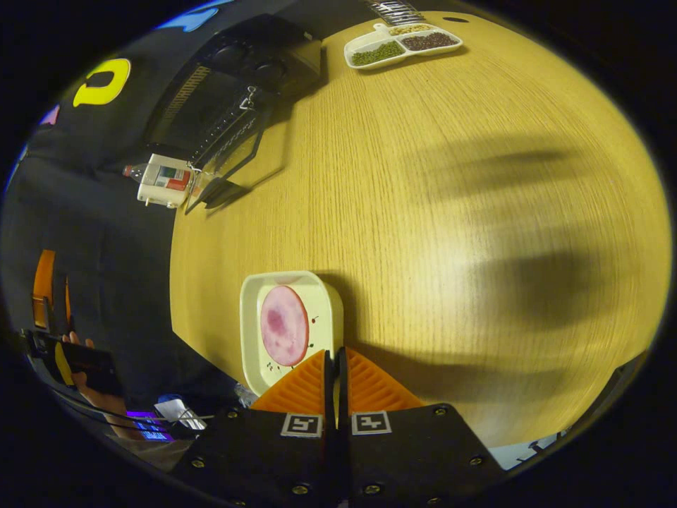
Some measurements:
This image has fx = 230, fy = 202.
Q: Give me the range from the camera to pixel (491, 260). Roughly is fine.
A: It's roughly 11 centimetres from the lens.
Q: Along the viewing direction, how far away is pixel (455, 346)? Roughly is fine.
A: 11 centimetres, roughly.
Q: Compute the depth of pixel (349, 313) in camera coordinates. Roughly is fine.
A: 16 centimetres.
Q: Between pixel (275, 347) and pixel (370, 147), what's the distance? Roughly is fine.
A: Roughly 22 centimetres.
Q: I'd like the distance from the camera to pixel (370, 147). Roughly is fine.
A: Somewhere near 17 centimetres.
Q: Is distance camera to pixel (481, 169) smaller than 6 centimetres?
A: No
